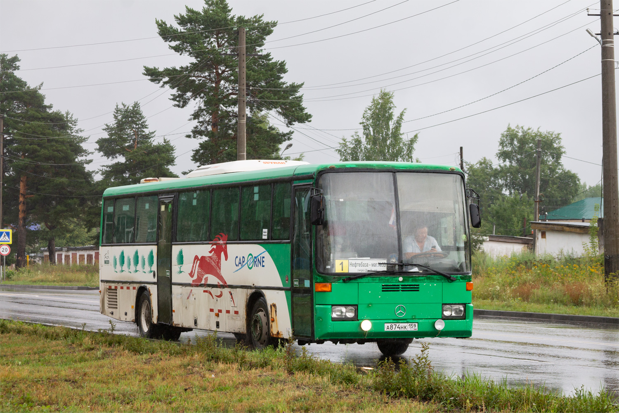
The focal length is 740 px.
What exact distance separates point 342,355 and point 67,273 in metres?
42.7

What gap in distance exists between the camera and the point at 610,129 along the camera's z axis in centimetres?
2122

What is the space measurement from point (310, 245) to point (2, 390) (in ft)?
15.3

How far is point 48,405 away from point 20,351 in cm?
490

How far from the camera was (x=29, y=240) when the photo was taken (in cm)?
7400

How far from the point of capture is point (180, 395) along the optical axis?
25.9ft

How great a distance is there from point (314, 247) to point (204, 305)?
4.15 meters

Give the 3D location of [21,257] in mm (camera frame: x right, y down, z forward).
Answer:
(-25401, 4527, 65500)

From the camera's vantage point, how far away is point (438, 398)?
7.45m

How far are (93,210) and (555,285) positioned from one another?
45.9 metres

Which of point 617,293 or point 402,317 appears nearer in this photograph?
point 402,317

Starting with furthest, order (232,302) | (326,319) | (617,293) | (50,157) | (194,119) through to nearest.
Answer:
(50,157), (194,119), (617,293), (232,302), (326,319)

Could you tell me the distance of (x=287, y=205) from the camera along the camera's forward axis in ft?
39.5

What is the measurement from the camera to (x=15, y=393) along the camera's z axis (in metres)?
8.11

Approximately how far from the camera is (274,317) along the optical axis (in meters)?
12.1

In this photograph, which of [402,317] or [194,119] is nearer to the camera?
[402,317]

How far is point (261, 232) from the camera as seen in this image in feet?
41.8

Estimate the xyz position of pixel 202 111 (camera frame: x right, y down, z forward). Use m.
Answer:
(-6.73, -5.95, 46.50)

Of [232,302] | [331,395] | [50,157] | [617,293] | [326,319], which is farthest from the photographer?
[50,157]

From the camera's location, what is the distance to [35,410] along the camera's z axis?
721 cm

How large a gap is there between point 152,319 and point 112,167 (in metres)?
50.7

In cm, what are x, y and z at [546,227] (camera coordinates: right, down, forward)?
(1461, 128, 4572)

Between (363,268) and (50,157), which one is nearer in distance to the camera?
(363,268)
